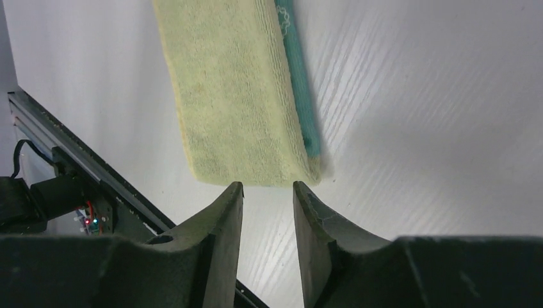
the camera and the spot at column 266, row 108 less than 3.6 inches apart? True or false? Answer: false
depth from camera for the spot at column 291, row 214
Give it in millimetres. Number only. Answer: 239
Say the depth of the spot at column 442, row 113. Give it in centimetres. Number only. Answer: 15.6
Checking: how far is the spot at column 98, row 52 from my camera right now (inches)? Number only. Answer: 13.4
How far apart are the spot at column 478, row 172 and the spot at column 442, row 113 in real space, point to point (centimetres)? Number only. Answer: 3.8
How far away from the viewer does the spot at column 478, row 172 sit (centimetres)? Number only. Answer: 15.4
